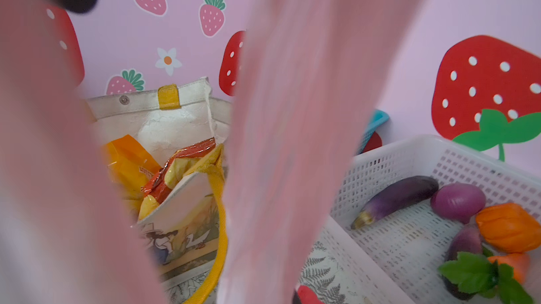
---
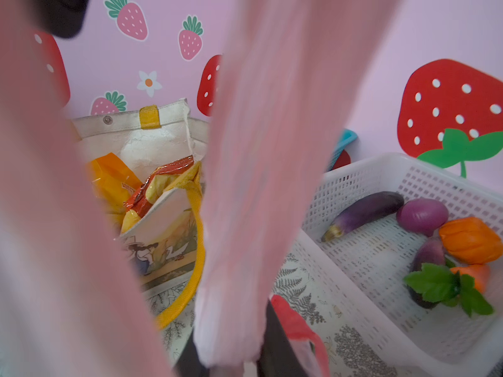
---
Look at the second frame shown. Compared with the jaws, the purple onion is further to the right in the image.
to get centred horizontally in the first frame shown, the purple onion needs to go left.
